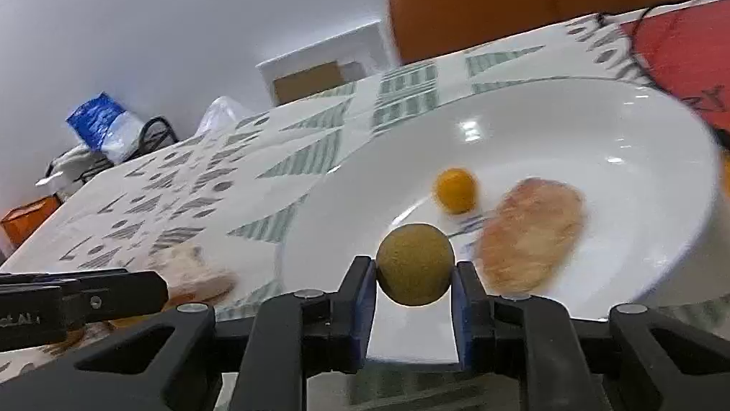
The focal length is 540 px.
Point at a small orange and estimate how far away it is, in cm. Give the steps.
Pixel: (456, 188)
Endpoints: (455, 168), (455, 213)
Apparent span = 213 − 168 = 45 px
Real span ≈ 2.4 cm
Depth = focal length × real span / apparent span = 540 × 2.4 / 45 = 28.8 cm
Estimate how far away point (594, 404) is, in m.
0.060
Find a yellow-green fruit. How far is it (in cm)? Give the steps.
Pixel: (416, 257)
Endpoints: (415, 224), (415, 306)
Apparent span = 306 − 224 = 82 px
Real span ≈ 2.0 cm
Depth = focal length × real span / apparent span = 540 × 2.0 / 82 = 13.2 cm
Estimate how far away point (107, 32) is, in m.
1.794
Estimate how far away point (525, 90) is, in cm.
31.5
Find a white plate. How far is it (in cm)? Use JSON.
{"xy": [640, 156], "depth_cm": 24.4}
